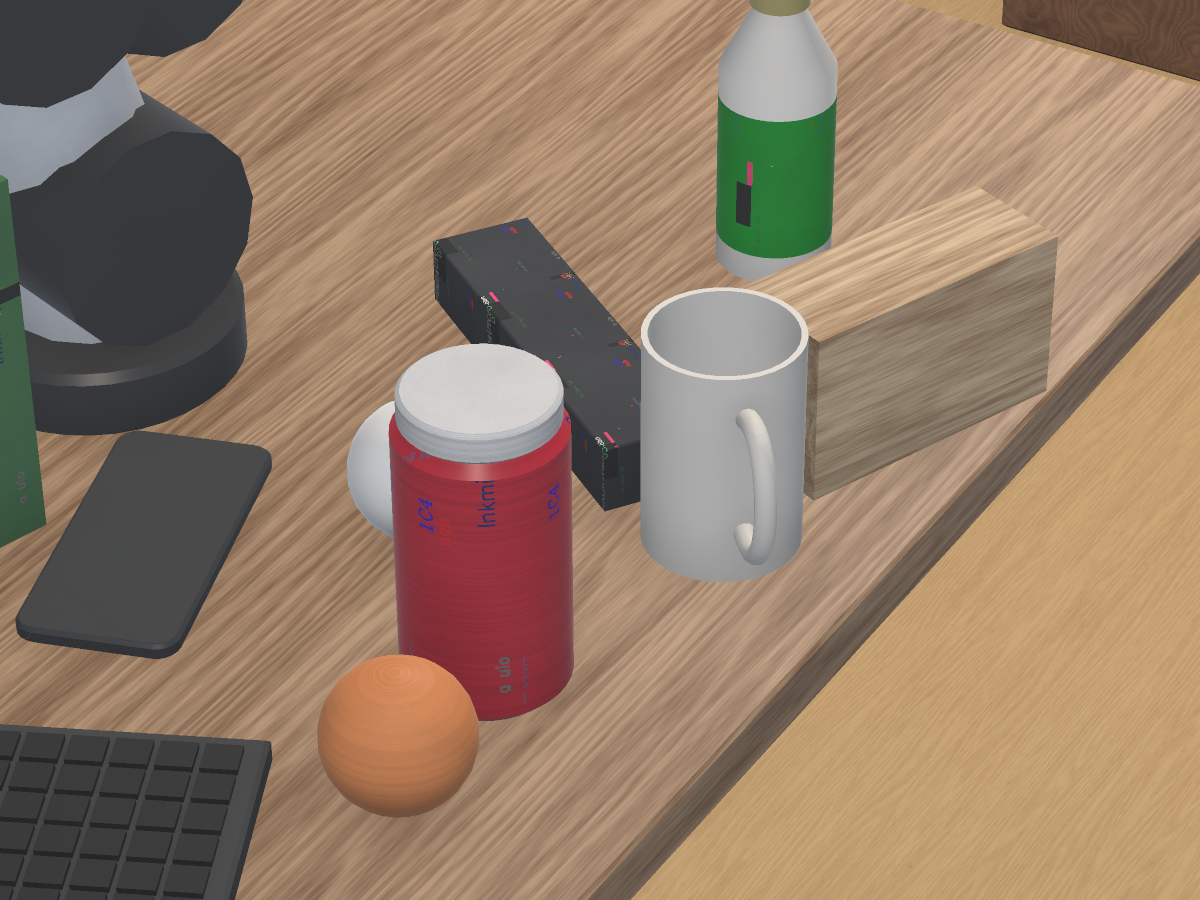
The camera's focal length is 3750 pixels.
distance camera to the phone near (145, 545)	1.69 metres
distance camera to the box near (560, 328)	1.79 metres
distance camera to the ball near (398, 735)	1.51 metres
distance camera to the point at (1122, 380)	3.12 metres
distance camera to the point at (639, 50)	2.08 metres
distance camera to the block near (919, 332)	1.72 metres
camera-to-point at (819, 21) distance	2.10 metres
the point at (679, 553) camera depth	1.68 metres
